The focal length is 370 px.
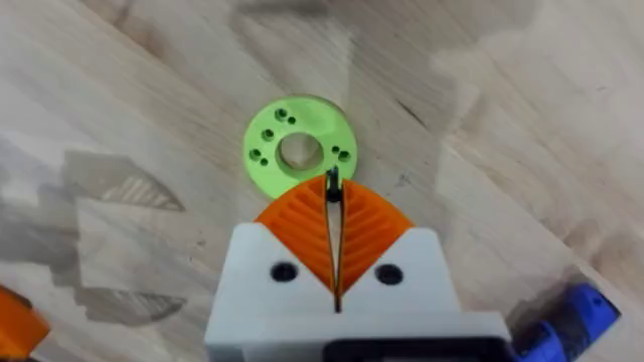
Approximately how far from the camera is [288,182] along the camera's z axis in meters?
0.290

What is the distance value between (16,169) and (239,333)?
1.067ft

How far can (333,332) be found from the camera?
3.81 inches

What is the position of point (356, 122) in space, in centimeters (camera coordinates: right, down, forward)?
(2.4, -4.2, 28.8)

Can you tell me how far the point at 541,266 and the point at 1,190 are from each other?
0.485 metres

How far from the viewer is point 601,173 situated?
0.979 ft

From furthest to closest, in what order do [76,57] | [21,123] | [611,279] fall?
[611,279], [21,123], [76,57]

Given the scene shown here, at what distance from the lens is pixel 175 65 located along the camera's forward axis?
276 millimetres

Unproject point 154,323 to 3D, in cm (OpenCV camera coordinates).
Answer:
(-17.4, 14.9, 37.2)

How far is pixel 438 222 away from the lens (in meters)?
0.320

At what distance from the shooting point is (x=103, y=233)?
13.17 inches

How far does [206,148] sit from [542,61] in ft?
0.867

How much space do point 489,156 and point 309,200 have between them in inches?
7.74

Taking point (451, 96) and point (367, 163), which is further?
point (367, 163)

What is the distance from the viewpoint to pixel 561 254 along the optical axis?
32.9cm

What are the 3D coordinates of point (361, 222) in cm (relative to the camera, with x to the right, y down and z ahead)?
(1.5, 1.9, 15.1)

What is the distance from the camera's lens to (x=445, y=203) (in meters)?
0.313

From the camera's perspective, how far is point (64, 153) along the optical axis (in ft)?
1.004

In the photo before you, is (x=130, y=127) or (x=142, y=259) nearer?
(x=130, y=127)

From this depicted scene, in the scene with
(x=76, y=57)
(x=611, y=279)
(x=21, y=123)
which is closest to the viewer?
(x=76, y=57)

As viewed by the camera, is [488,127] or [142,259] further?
[142,259]

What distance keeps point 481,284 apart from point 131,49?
0.356 m

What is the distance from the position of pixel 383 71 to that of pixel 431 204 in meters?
0.119
